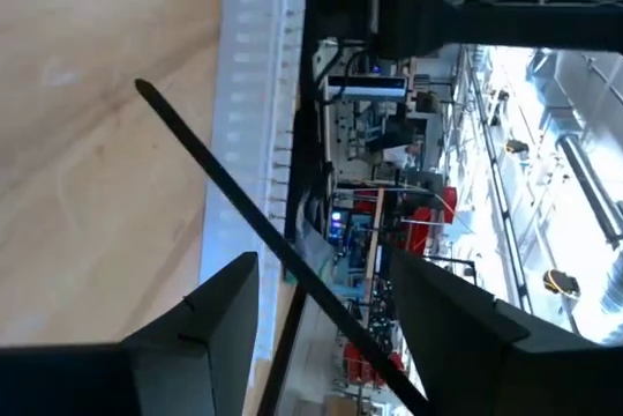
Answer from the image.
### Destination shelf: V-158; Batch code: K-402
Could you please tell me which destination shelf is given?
Shelf V-158

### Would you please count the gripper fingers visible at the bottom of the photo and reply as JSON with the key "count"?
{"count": 2}

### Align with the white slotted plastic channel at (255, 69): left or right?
left

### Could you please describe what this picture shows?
A wrist camera view, turned on its side, shows two black gripper fingers and a long thin black strip in front of a light wooden surface and a white slotted plastic channel, with a cluttered workshop and a bright ceiling beyond.

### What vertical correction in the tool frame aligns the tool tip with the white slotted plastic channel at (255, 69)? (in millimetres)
54 up

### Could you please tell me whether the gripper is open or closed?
The gripper is open.

